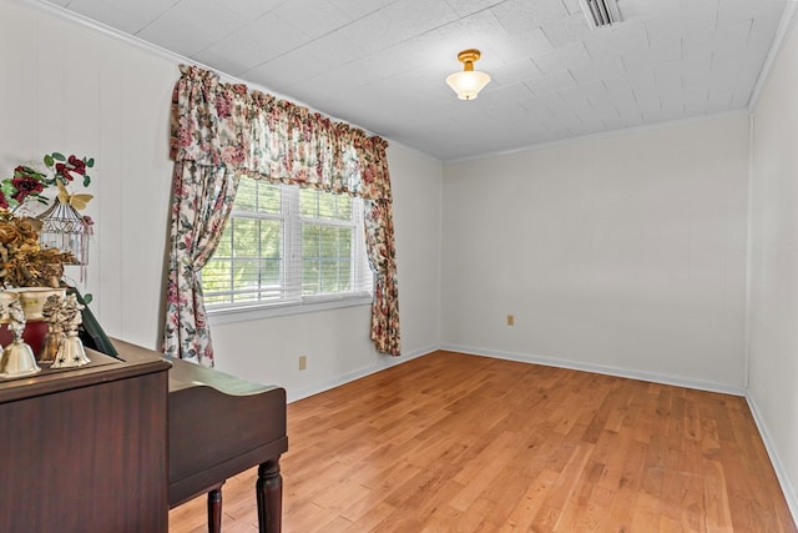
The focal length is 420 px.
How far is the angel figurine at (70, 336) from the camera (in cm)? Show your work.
Edges: (66, 295), (74, 367)
Actual span: about 15.7 cm
Span in pixels = sqrt((74 - 66)^2 + (367 - 295)^2) = 72 px
Distance from the camera = focal length * actual span / span in pixels = 420 * 15.7 / 72 = 91.6 cm
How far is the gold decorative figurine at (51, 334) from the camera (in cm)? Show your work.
Edges: (54, 294), (49, 363)
Actual span: about 15.2 cm
Span in pixels = sqrt((54 - 49)^2 + (363 - 294)^2) = 69 px
Distance from the camera = focal length * actual span / span in pixels = 420 * 15.2 / 69 = 92.5 cm
